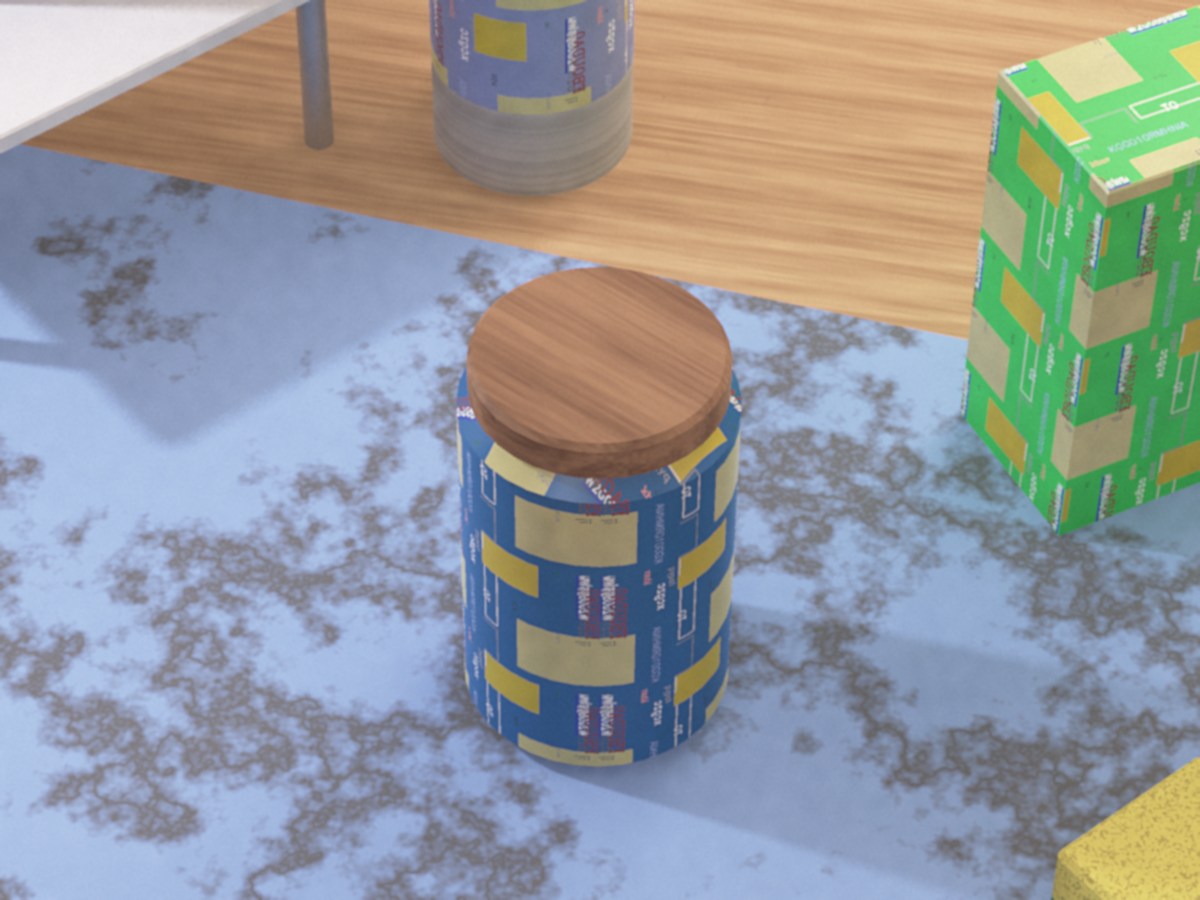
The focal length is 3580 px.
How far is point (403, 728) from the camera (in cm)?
116.2
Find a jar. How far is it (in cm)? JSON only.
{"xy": [597, 514], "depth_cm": 106.0}
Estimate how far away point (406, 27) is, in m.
1.41
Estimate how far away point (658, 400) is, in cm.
105.8
